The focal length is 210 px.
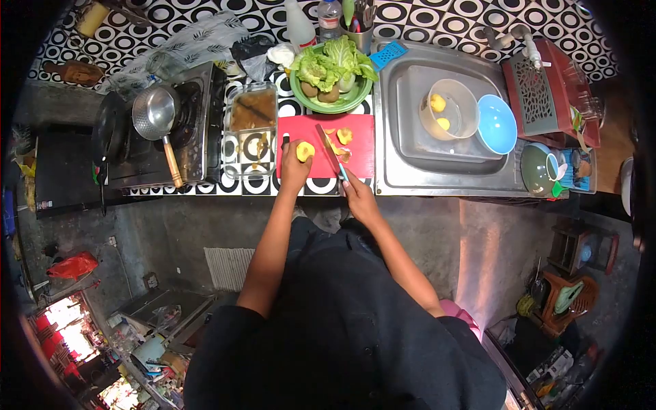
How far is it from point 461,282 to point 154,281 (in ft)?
9.952

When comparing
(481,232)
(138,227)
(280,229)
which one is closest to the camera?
(280,229)

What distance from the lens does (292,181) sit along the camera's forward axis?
49.4 cm

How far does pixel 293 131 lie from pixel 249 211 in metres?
1.060

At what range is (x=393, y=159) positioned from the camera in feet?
1.853

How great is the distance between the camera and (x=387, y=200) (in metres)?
1.412

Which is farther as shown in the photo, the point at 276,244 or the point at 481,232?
the point at 481,232

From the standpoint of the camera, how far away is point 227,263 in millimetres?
1542

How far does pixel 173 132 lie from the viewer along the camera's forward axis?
1.659 ft

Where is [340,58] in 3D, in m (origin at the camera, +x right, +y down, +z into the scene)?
(0.035, -0.354, 0.444)

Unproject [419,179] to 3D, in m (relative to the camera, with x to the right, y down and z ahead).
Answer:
(0.267, -0.056, 0.562)

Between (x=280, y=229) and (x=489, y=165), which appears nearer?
(x=280, y=229)

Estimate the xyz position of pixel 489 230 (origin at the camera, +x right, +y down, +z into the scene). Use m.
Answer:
(1.348, 0.263, 1.338)

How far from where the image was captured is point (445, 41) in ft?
1.525

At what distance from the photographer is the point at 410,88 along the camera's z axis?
0.516 metres

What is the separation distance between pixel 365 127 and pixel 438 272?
54.61 inches

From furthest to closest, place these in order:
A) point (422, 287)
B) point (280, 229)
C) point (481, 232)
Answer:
1. point (481, 232)
2. point (280, 229)
3. point (422, 287)

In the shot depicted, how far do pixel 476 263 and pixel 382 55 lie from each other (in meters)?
1.730

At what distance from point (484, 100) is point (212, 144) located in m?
0.856

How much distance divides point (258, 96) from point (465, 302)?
84.32 inches

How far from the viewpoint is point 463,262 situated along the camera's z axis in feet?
4.619

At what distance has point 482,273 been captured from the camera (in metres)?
1.429
